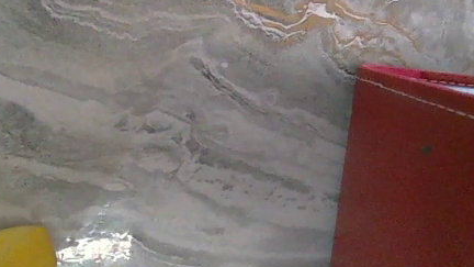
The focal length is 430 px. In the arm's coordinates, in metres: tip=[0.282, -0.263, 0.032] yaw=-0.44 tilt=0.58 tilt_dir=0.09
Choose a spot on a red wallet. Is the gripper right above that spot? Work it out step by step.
Red wallet: pixel (449, 221)
Going straight down, the gripper lands at: (187, 215)
Offset right in the image ≈ 0.028 m
Offset up in the image ≈ 0.014 m
Image right, in the arm's axes = (cos(yaw), sin(yaw)) = (cos(-0.44), sin(-0.44)) = (0.905, -0.426)
Image up, in the arm's axes = (-sin(yaw), cos(yaw)) = (0.426, 0.905)
Move = offset right × image right + offset up × image up = 0.028 × (0.905, -0.426) + 0.014 × (0.426, 0.905) = (0.031, 0.001) m
Goal = tip + move = (0.282, -0.263) + (0.031, 0.001) = (0.313, -0.262) m
Length of the move = √(0.031² + 0.001²) = 0.031 m
Lined up (within 0.02 m)? 0.031 ≥ 0.02, so no
